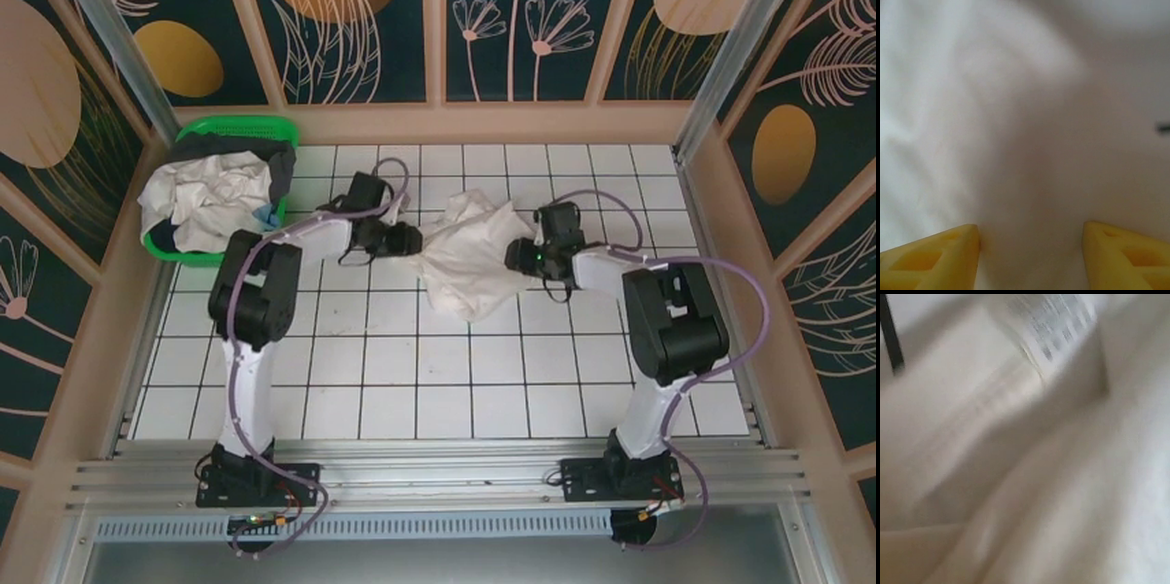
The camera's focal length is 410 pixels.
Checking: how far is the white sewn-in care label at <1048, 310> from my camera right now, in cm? 13.5 cm
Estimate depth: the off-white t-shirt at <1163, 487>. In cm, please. 16.6 cm
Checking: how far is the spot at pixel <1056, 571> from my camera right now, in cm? 12.9 cm
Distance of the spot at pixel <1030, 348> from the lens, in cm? 13.2 cm
